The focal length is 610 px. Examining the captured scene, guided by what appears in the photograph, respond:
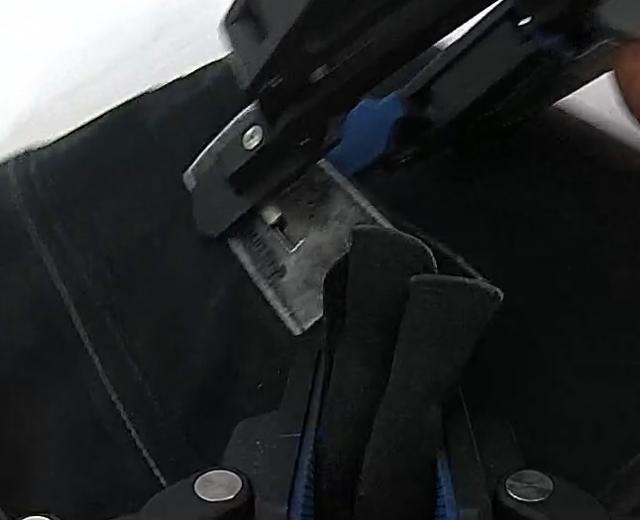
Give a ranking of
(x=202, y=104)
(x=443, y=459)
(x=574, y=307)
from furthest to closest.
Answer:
(x=202, y=104)
(x=574, y=307)
(x=443, y=459)

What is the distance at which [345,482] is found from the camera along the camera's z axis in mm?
95

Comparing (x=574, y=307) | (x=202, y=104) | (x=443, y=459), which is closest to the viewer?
(x=443, y=459)

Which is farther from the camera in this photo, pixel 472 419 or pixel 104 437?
pixel 104 437

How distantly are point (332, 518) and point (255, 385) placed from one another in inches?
2.34

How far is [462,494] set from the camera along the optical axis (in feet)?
0.265

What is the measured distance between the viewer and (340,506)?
3.74 inches

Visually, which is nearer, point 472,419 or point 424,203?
point 472,419

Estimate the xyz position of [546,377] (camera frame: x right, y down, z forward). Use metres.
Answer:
(0.051, 0.027, 0.131)

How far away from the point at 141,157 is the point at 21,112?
0.134 m

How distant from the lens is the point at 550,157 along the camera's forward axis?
6.53 inches

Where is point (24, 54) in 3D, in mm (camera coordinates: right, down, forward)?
(-196, -129, 352)

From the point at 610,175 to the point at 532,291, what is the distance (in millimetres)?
44

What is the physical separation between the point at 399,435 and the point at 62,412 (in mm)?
110

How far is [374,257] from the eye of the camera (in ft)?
0.339

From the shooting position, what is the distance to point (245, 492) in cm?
8.0

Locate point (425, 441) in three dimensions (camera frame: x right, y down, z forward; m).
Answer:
(0.016, 0.028, 0.091)

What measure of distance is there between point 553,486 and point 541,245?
0.086m

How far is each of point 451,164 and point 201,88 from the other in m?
0.109

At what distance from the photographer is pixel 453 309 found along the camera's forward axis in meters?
0.093

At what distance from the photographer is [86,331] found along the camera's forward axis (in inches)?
6.87

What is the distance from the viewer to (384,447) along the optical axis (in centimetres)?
9.1
